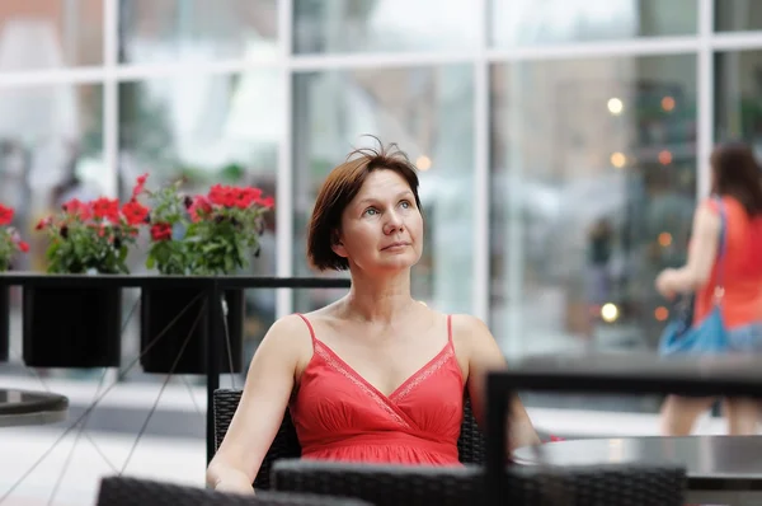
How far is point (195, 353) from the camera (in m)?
6.64
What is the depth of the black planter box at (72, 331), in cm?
677.3
